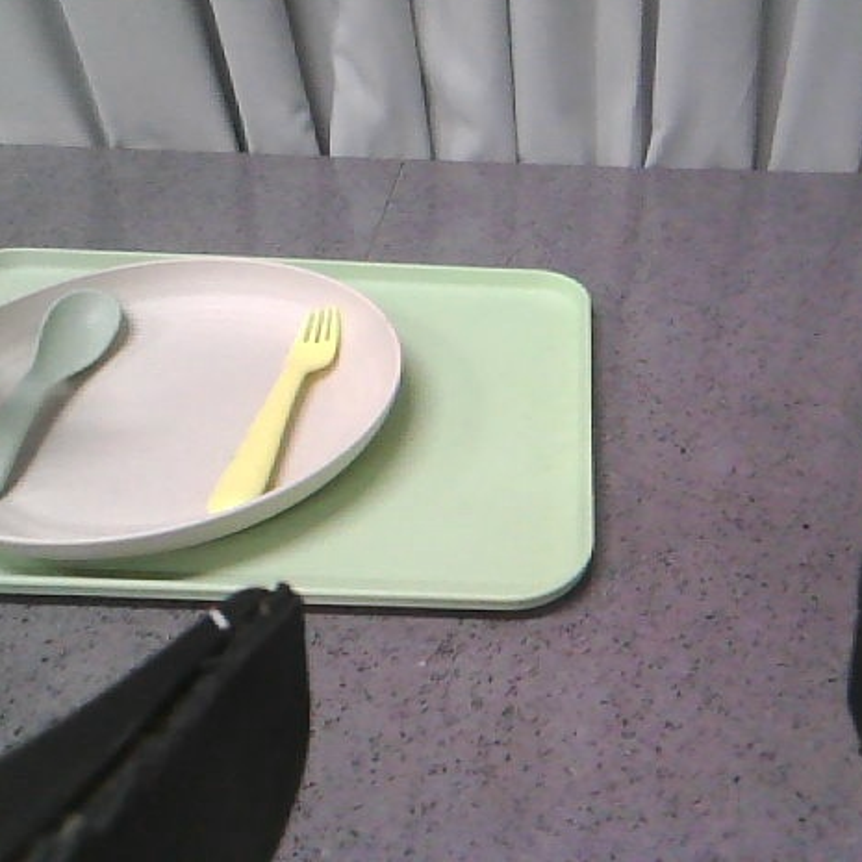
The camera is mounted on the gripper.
Input: Is the fork right of the gripper or left of it? Answer in a sentence.
Output: Relative to the gripper, the fork is on the left.
Input: What distance along the pointing axis separates the jaws from the fork? Answer in m. Answer in a sentence.
Output: Looking down the gripper's axis, the fingertips are behind the fork by 0.277 metres.
Input: How far are the pincers' tips from the plate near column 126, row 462? Answer in m. Answer in a sentence.
Output: From the end effector fingertips to the plate it is 0.365 metres.
